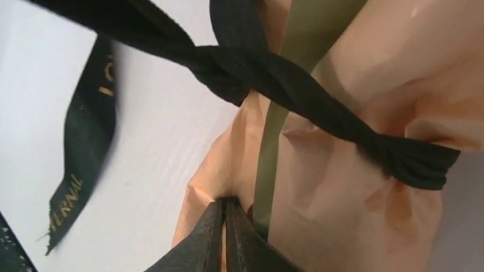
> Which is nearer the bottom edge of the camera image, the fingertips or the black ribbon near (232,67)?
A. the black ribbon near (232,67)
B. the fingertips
B
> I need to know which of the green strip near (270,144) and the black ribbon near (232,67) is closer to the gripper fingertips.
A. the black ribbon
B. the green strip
B
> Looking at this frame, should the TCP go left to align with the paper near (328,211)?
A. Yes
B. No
B
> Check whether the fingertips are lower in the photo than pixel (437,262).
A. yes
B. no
B
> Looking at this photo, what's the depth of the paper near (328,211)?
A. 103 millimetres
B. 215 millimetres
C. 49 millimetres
A
